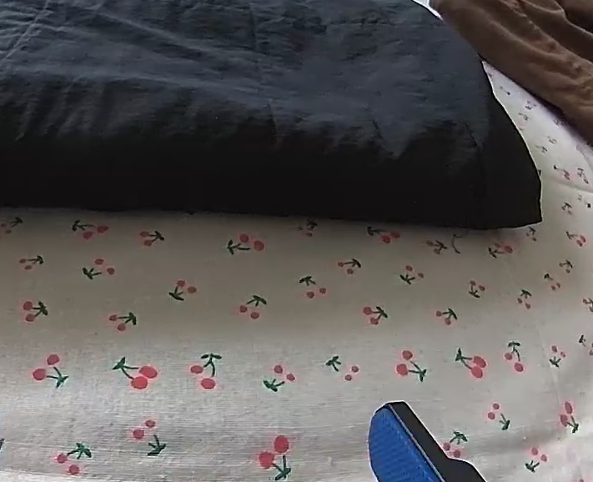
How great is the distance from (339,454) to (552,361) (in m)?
0.141

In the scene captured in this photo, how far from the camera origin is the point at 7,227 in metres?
0.229

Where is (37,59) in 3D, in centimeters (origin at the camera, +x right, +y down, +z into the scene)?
(-13.3, -10.0, 23.8)

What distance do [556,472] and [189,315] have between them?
191 millimetres

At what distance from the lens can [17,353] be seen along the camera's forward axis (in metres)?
0.185

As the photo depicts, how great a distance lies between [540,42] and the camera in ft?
1.518

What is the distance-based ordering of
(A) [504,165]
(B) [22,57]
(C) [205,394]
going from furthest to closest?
1. (A) [504,165]
2. (B) [22,57]
3. (C) [205,394]

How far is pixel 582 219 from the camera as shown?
0.355m

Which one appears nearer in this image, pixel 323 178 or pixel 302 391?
pixel 302 391

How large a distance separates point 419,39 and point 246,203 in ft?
0.674

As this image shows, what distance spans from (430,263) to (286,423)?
128mm

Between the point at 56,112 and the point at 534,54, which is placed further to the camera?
the point at 534,54

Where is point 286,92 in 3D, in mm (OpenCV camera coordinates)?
(-4, -87, 294)

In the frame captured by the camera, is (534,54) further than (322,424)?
Yes

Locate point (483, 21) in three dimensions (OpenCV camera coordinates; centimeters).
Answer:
(19.7, -21.8, 46.5)

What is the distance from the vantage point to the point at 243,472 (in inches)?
7.02

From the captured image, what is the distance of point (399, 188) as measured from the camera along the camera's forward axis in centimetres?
27.0

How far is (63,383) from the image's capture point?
183 millimetres

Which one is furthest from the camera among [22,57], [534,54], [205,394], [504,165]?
[534,54]

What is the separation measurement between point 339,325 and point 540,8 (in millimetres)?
467

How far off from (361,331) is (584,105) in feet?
1.199

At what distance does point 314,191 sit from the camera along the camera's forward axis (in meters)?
0.262

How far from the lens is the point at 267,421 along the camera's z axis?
195 mm
